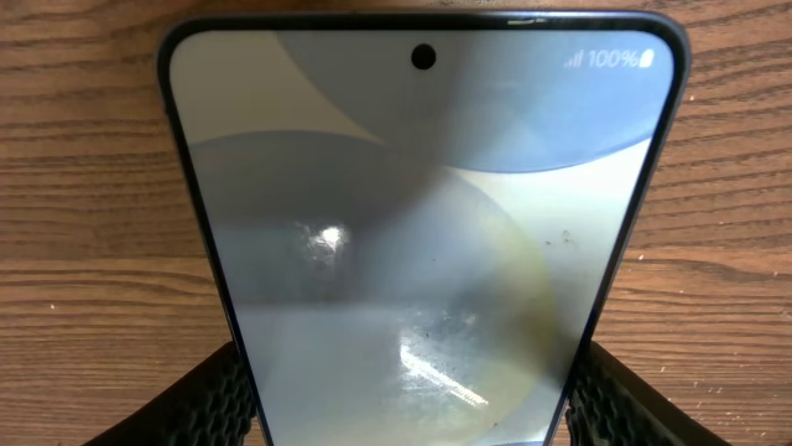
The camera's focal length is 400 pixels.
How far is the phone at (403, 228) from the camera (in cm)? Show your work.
True span ≈ 7.5 cm
Endpoints: (201, 228), (630, 228)
Span in pixels = 630 − 201 = 429 px
Depth = focal length × true span ÷ span in pixels = 400 × 7.5 ÷ 429 = 7.0 cm
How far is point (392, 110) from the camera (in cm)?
6.0
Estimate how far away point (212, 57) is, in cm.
5.6
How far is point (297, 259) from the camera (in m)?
0.073
